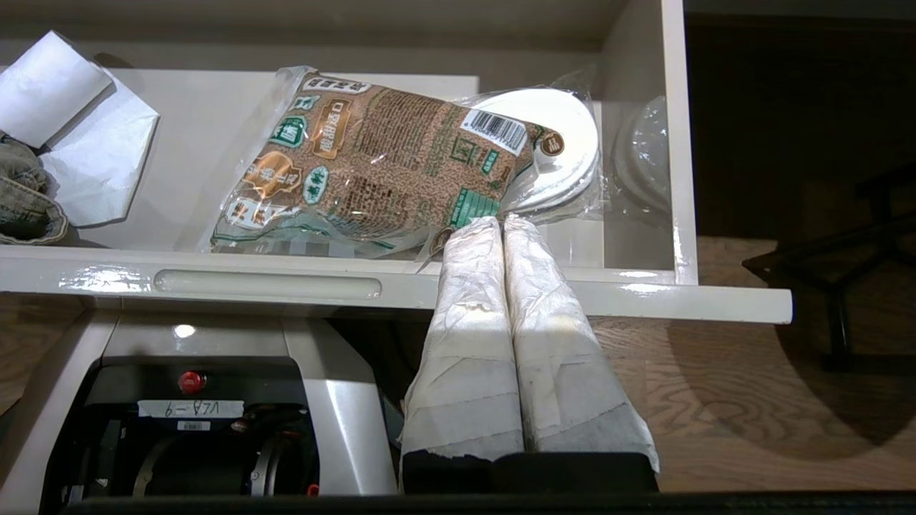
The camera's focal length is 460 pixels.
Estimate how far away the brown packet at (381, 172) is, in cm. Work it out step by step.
True size ≈ 12.8 cm
Opposite edges: (366, 240), (401, 91)
Size in pixels = √((401 - 366)² + (240 - 91)²) = 153 px
Depth = focal length × true size / size in pixels = 460 × 12.8 / 153 = 38.5 cm
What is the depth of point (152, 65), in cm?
48.6
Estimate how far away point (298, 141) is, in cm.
39.6
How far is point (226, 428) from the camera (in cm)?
56.7
